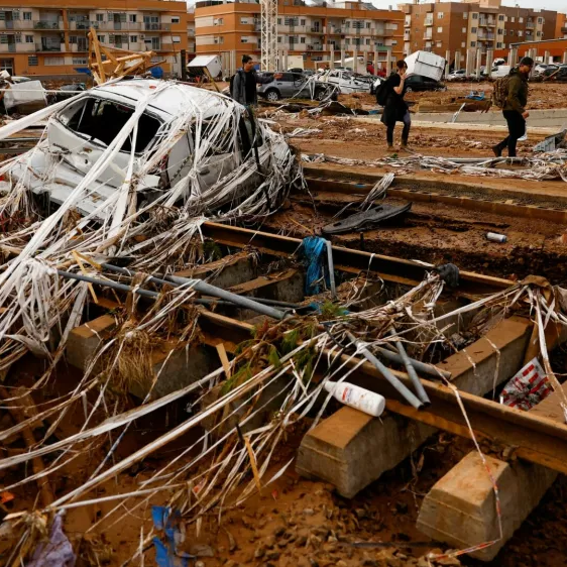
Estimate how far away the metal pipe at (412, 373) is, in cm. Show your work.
Edges: (396, 341), (426, 405)
Physical size ~ 37.6 cm
Size in the image = sqrt((426 - 396)**2 + (405 - 341)**2) = 71 px
Focal length ~ 660 px
Depth = focal length * physical size / size in the image = 660 * 37.6 / 71 = 349.5 cm
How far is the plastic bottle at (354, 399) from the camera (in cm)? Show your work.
Edges: (324, 384), (385, 408)
Physical size ~ 35.5 cm
Size in the image = sqrt((385 - 324)**2 + (408 - 384)**2) = 66 px
Depth = focal length * physical size / size in the image = 660 * 35.5 / 66 = 355.0 cm
